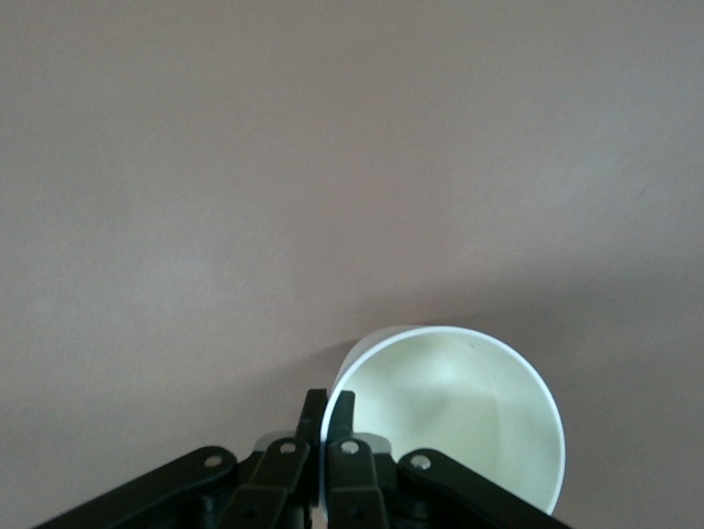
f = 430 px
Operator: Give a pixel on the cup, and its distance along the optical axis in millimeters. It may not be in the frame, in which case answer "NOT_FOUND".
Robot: [463, 426], 196 mm
